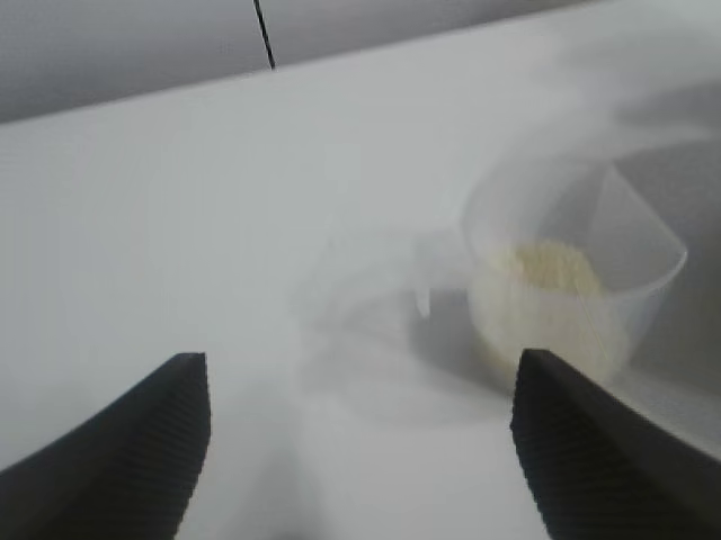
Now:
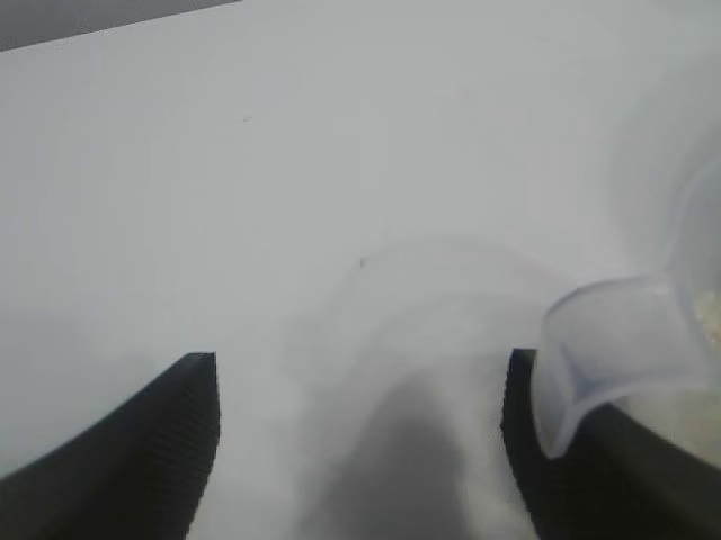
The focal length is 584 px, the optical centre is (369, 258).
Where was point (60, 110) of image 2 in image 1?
[111, 166]
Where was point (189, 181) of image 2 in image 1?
[212, 212]
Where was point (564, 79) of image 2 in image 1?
[467, 136]
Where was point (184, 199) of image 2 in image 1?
[209, 224]
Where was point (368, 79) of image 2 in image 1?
[334, 138]
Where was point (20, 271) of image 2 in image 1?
[99, 275]
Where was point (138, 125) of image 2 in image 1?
[170, 174]
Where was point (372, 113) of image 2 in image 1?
[337, 162]
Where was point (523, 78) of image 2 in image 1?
[440, 136]
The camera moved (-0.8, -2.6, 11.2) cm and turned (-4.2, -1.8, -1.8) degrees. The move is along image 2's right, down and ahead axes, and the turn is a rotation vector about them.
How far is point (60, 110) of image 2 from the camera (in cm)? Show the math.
Match in image 1: (111, 166)
Lens distortion: small
Corrected for the turn = (111, 166) rotated by (4.2, 1.8, 1.8) degrees = (133, 115)
Parallax in x = 133 - 60 = 73 px
Pixels from centre = 133 - 369 = -236 px
Depth = (focal length * move right - pixels from centre * move ahead) / parallax = (584 * (-0.8) - (-236) * 11.2) / 73 = (-467.2 - (-2643.2)) / 73 = 2176 / 73 = 29.8 cm
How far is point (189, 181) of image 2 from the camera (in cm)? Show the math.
Match in image 1: (212, 212)
Lens distortion: small
Corrected for the turn = (212, 212) rotated by (4.2, 1.8, 1.8) degrees = (232, 164)
Parallax in x = 232 - 189 = 43 px
Pixels from centre = 232 - 369 = -137 px
Depth = (focal length * move right - pixels from centre * move ahead) / parallax = (584 * (-0.8) - (-137) * 11.2) / 43 = (-467.2 - (-1534.4)) / 43 = 1067.2 / 43 = 24.8 cm
